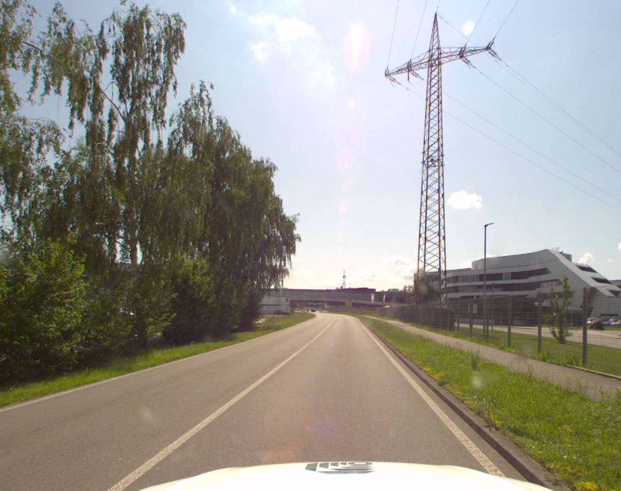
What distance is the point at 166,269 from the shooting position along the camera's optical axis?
57.9 ft

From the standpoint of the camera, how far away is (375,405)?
6.02 m

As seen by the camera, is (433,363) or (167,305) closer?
(433,363)

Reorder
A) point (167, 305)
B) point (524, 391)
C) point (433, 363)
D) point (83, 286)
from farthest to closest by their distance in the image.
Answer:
point (167, 305) → point (83, 286) → point (433, 363) → point (524, 391)

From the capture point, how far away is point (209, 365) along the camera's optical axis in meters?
11.5

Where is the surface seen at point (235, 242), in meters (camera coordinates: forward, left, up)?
(29.49, 5.20, 0.08)

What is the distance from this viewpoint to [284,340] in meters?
20.7

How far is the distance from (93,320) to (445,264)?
2241 inches

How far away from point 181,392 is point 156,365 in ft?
14.4

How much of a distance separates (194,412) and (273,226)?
106 feet

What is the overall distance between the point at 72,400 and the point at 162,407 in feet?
6.38

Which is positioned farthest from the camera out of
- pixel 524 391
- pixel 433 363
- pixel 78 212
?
pixel 78 212

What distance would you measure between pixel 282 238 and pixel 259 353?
24644 mm

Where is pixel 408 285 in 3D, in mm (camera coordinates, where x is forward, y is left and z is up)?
(47561, -11658, -4663)

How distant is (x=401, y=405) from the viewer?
6.03 metres

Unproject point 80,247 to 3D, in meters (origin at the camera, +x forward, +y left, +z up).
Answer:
(13.94, 7.44, -0.12)

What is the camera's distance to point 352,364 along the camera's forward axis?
10.7 m

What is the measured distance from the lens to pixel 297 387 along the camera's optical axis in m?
7.72

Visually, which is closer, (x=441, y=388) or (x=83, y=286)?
(x=441, y=388)

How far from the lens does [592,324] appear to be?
9.36 metres

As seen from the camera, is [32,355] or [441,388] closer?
[441,388]

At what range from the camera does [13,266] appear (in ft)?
33.7

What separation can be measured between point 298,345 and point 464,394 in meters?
12.0
